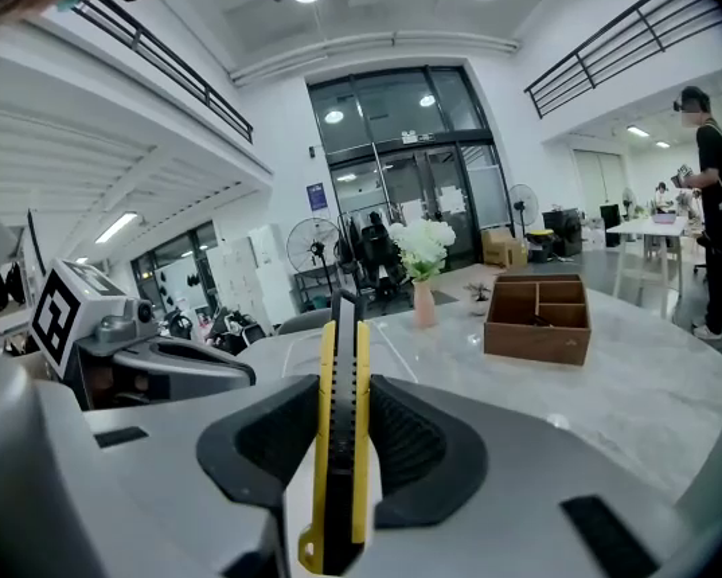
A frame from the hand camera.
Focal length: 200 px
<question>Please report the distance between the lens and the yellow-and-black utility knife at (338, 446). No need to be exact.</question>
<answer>9 centimetres</answer>
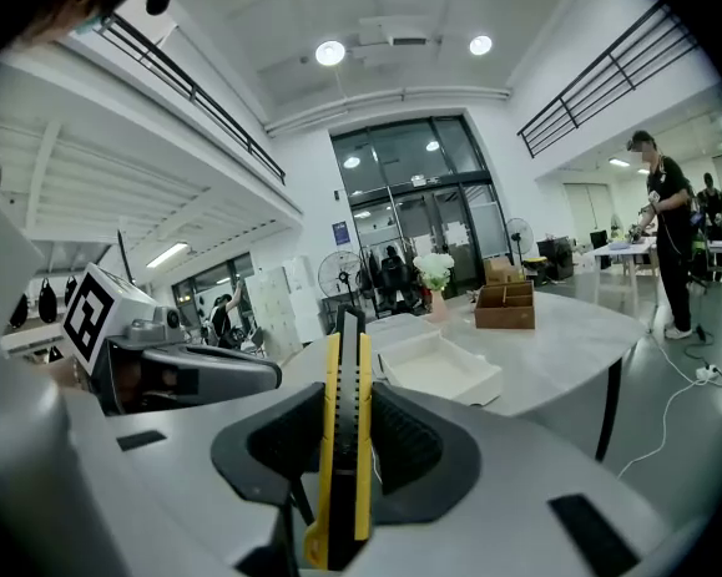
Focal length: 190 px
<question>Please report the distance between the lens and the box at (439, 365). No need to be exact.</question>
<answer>44 centimetres</answer>
